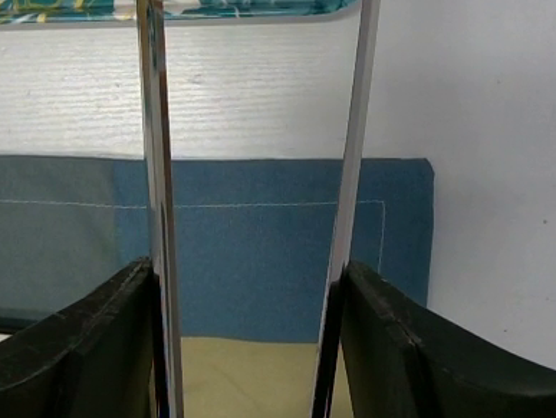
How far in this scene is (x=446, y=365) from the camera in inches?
3.02

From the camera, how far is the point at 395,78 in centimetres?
24.0

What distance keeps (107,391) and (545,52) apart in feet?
0.721

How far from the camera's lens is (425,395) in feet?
0.237

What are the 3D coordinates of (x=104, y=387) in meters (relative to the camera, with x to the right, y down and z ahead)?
(-0.030, 0.030, 0.096)

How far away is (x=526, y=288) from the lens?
253 mm

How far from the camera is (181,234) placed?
24.9 centimetres

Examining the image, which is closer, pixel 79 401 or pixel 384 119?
pixel 79 401

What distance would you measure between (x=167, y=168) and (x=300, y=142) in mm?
59

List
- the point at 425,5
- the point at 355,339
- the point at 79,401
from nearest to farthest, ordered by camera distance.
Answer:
1. the point at 79,401
2. the point at 355,339
3. the point at 425,5

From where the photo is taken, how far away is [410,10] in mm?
235

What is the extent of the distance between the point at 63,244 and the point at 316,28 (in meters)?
0.147

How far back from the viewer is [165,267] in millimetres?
245

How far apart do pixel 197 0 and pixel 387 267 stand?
14.0 cm

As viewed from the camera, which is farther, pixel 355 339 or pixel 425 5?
pixel 425 5

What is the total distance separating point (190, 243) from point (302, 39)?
0.100m

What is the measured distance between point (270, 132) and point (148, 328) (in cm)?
13.1

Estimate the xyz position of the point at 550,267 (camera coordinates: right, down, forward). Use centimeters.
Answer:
(11.8, 2.5, 25.1)

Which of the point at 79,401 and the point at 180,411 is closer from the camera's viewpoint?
the point at 79,401

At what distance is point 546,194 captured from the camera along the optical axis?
24.6 centimetres

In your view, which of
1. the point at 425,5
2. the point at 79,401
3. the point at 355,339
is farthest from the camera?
the point at 425,5

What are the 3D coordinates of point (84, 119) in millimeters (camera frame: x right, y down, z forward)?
(-86, -39, 245)

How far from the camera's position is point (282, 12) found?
9.19 inches
